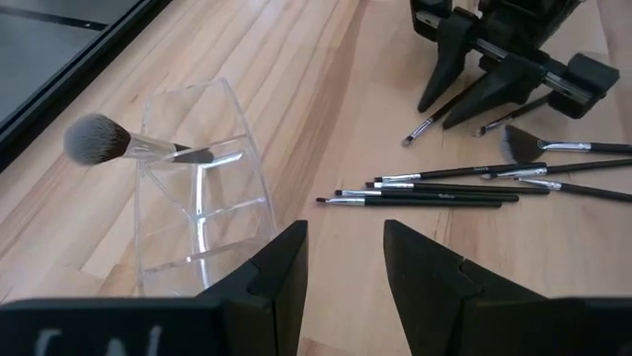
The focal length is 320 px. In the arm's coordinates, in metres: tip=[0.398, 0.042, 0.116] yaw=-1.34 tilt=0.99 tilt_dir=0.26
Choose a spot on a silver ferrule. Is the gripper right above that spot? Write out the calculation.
Silver ferrule: at (554, 186)
Going straight down, the gripper lands at: (343, 322)
Error right in the image ≈ 0.170 m
Error up in the image ≈ 0.095 m
Image right, in the arm's axes = (cos(yaw), sin(yaw)) = (cos(-1.34), sin(-1.34)) = (0.229, -0.973)
Image up, in the arm's axes = (-sin(yaw), cos(yaw)) = (0.973, 0.229)
Move = error right × image right + error up × image up = 0.170 × (0.229, -0.973) + 0.095 × (0.973, 0.229) = (0.131, -0.144) m
Target = tip + move = (0.398, 0.042) + (0.131, -0.144) = (0.529, -0.102) m
Distance to move = √(0.131² + (-0.144)²) = 0.195 m
Lined up (within 0.02 m)? 0.195 ≥ 0.02, so no
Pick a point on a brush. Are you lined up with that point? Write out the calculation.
Brush: at (525, 146)
Going straight down, the gripper lands at: (343, 322)
Error right in the image ≈ 0.163 m
Error up in the image ≈ 0.134 m
Image right, in the arm's axes = (cos(yaw), sin(yaw)) = (cos(-1.34), sin(-1.34)) = (0.229, -0.973)
Image up, in the arm's axes = (-sin(yaw), cos(yaw)) = (0.973, 0.229)
Move = error right × image right + error up × image up = 0.163 × (0.229, -0.973) + 0.134 × (0.973, 0.229) = (0.168, -0.128) m
Target = tip + move = (0.398, 0.042) + (0.168, -0.128) = (0.566, -0.086) m
Distance to move = √(0.168² + (-0.128)²) = 0.211 m
Lined up (within 0.02 m)? 0.211 ≥ 0.02, so no
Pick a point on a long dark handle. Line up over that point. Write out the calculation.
Long dark handle: at (583, 191)
Going straight down, the gripper lands at: (343, 322)
Error right in the image ≈ 0.191 m
Error up in the image ≈ 0.090 m
Image right, in the arm's axes = (cos(yaw), sin(yaw)) = (cos(-1.34), sin(-1.34)) = (0.229, -0.973)
Image up, in the arm's axes = (-sin(yaw), cos(yaw)) = (0.973, 0.229)
Move = error right × image right + error up × image up = 0.191 × (0.229, -0.973) + 0.090 × (0.973, 0.229) = (0.131, -0.165) m
Target = tip + move = (0.398, 0.042) + (0.131, -0.165) = (0.529, -0.123) m
Distance to move = √(0.131² + (-0.165)²) = 0.211 m
Lined up before the move (within 0.02 m)? 0.211 ≥ 0.02, so no
